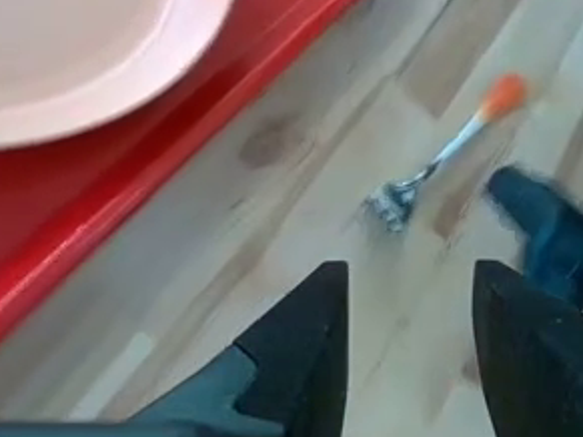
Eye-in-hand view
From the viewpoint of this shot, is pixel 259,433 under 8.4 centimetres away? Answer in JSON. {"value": true}
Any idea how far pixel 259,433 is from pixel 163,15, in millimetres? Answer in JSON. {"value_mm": 293}
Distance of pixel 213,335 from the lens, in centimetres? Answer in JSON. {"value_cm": 29.5}
